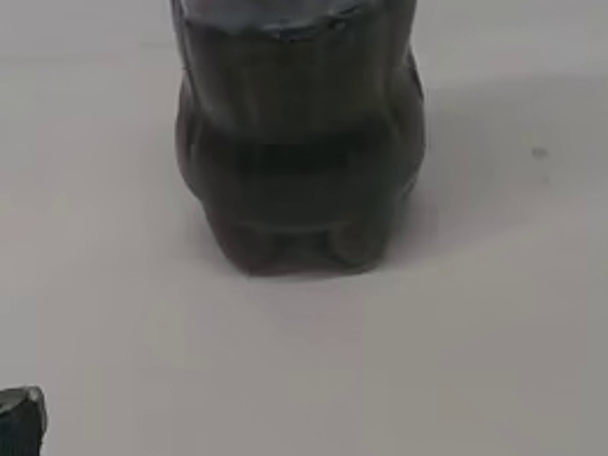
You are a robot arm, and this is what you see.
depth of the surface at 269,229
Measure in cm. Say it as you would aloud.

Twenty-two centimetres.

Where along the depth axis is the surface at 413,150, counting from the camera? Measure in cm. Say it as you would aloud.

Twenty-three centimetres.

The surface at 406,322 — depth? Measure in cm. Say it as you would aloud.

Twenty-one centimetres.

